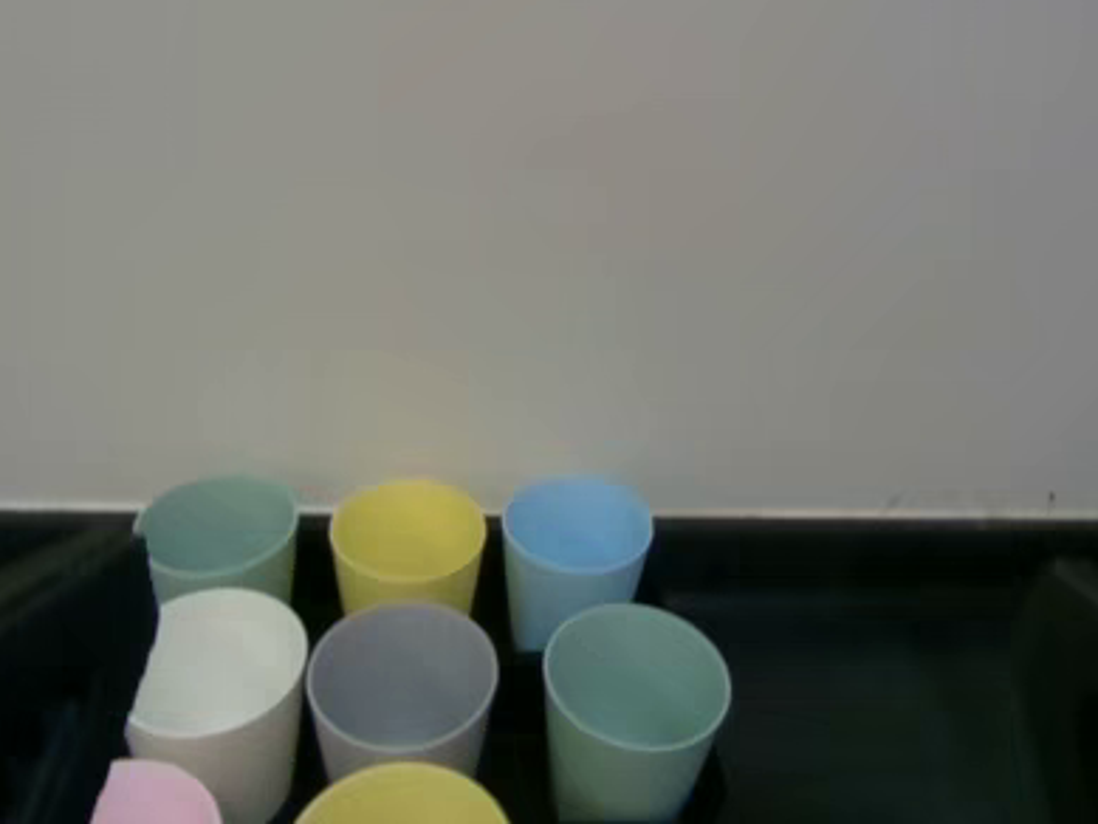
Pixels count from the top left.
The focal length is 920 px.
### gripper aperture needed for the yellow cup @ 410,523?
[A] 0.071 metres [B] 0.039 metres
[A] 0.071 metres

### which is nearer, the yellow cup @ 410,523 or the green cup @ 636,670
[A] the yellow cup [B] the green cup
[B] the green cup

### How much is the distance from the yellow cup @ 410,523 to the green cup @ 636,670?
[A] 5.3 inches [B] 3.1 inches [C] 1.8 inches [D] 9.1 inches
[A] 5.3 inches

